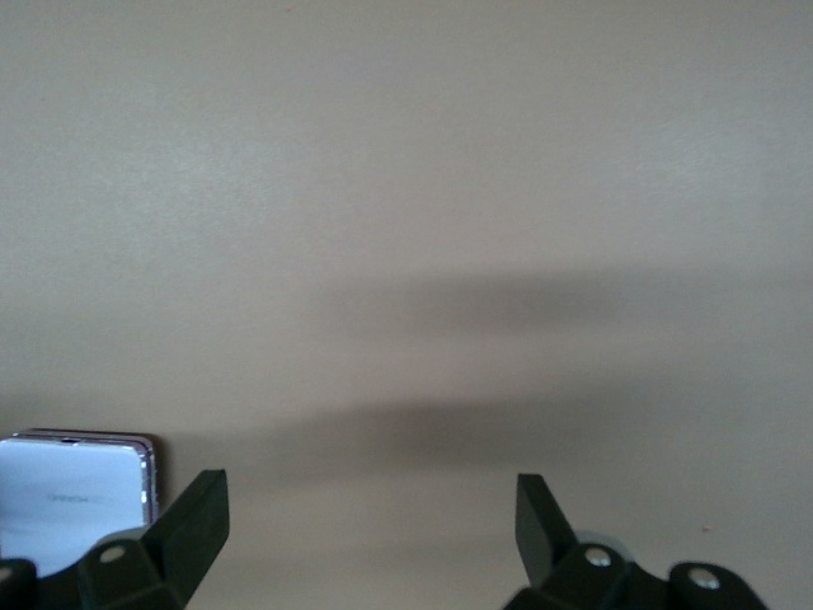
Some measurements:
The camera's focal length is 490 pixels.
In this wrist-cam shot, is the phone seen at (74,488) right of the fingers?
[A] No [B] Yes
[A] No
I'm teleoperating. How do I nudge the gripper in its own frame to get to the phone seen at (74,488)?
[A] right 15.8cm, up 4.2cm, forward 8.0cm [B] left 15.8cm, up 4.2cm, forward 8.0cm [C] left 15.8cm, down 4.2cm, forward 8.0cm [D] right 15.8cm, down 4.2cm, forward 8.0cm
[C] left 15.8cm, down 4.2cm, forward 8.0cm
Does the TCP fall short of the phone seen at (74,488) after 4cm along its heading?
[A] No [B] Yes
[B] Yes
